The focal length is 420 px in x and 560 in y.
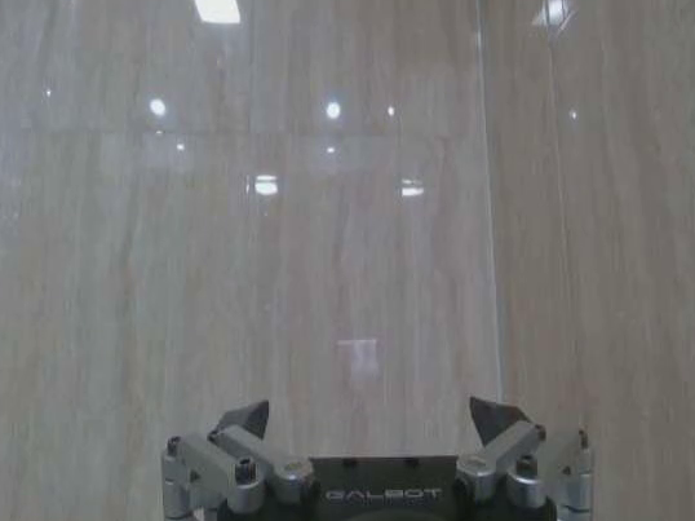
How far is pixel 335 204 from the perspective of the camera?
82.6 cm

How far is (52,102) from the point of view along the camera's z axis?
0.832 m

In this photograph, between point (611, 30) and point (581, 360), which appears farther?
point (581, 360)

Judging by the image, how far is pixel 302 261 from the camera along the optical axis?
2.639ft

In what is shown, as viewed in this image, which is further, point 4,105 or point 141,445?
point 4,105

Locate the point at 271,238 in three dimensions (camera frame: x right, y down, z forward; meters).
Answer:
(-0.145, -0.031, 0.809)

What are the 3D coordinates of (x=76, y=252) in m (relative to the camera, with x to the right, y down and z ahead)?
(-0.508, -0.010, 0.788)

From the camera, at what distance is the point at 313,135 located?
2.777ft

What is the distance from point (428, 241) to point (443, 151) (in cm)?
14.6

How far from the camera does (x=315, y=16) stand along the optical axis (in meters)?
0.888

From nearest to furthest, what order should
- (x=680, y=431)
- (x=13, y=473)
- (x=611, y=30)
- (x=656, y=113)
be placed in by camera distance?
(x=680, y=431), (x=656, y=113), (x=611, y=30), (x=13, y=473)

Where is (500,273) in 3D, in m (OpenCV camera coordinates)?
(0.296, 0.019, 0.804)

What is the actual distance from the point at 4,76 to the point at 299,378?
0.728 m

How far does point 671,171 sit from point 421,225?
0.457 meters

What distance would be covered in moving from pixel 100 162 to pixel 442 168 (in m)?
0.671

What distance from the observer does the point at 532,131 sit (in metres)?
0.686

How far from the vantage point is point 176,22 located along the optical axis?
34.20 inches

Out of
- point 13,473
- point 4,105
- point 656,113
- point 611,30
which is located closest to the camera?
point 656,113

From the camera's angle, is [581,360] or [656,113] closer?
[656,113]

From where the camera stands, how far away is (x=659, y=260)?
1.371 ft

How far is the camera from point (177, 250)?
0.797 m

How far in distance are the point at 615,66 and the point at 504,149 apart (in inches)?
11.88

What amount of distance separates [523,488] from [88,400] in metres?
0.823
